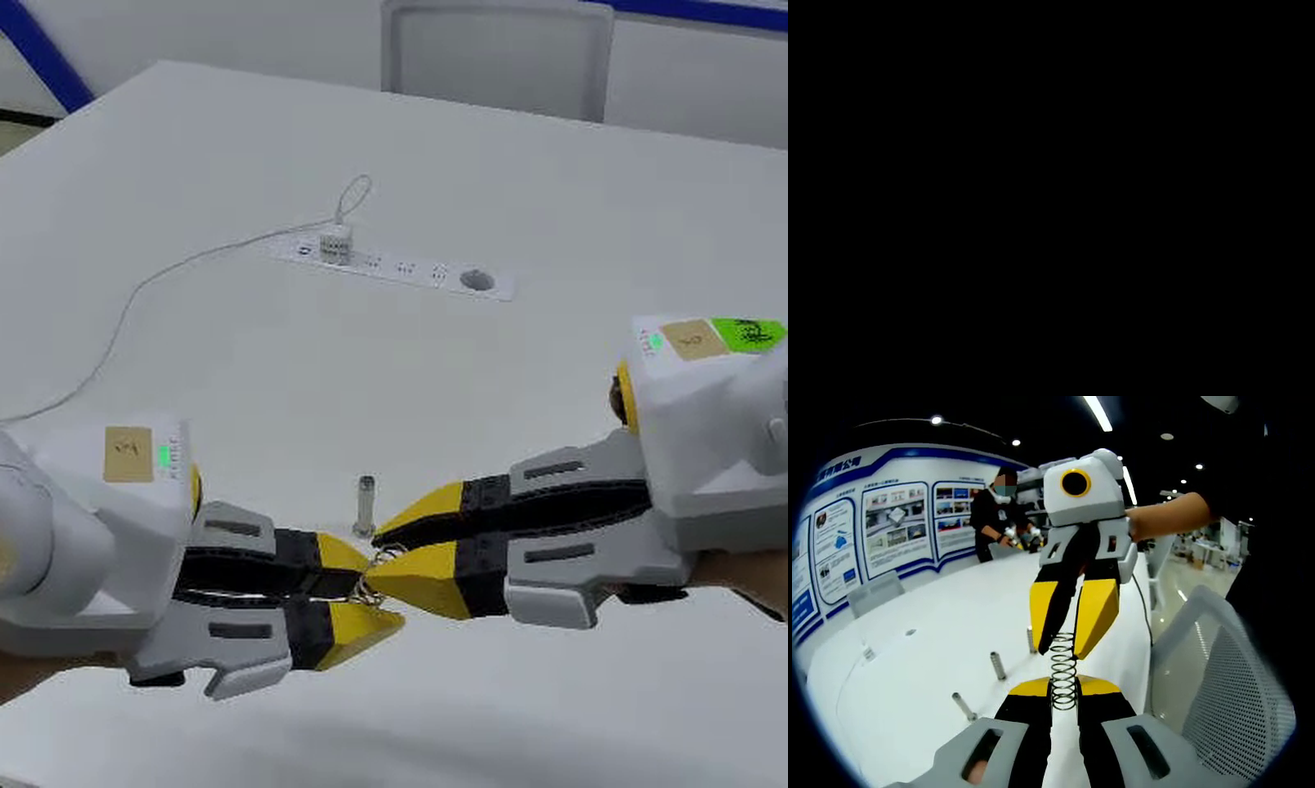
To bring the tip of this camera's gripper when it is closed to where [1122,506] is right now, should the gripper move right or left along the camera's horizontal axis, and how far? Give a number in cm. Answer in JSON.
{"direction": "right", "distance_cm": 5.6}

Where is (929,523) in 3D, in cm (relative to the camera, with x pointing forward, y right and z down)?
(158.5, -163.2, -92.2)

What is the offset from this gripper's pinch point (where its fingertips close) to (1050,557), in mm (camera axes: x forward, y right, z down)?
(28, -11, -91)

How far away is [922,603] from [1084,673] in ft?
2.31

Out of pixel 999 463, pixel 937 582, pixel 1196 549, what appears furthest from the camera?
pixel 1196 549

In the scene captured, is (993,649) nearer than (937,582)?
Yes

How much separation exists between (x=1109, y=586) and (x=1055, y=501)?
99 millimetres

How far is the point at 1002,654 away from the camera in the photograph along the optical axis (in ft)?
1.05

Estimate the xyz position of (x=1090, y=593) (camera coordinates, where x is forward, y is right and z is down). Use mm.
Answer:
(99, 19, -1)

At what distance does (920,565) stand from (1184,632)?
2414mm

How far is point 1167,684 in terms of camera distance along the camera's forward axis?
0.749ft

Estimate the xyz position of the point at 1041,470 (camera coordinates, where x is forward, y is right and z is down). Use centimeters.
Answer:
(209.4, -25.2, -190.0)

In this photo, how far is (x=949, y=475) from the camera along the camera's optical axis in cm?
158.9

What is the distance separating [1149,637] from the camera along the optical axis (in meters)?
0.35

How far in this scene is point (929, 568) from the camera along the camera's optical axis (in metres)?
1.74

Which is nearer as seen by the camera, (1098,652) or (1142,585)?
(1098,652)

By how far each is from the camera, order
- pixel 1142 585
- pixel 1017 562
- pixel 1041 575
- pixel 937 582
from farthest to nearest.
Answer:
1. pixel 1017 562
2. pixel 937 582
3. pixel 1142 585
4. pixel 1041 575

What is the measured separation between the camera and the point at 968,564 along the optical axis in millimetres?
2310

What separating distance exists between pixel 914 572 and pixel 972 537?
103.1 cm

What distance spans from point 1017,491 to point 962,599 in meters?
2.93

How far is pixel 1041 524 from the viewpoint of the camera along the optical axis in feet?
9.53

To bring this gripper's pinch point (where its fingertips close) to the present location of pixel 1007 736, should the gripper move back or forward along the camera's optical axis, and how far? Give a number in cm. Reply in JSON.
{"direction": "back", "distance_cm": 7.0}

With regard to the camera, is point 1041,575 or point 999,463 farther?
point 999,463

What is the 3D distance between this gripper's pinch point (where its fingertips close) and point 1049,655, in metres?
0.21

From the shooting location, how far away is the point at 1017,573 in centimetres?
90.1

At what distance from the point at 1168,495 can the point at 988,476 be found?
5.28 m

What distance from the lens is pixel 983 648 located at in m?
0.34
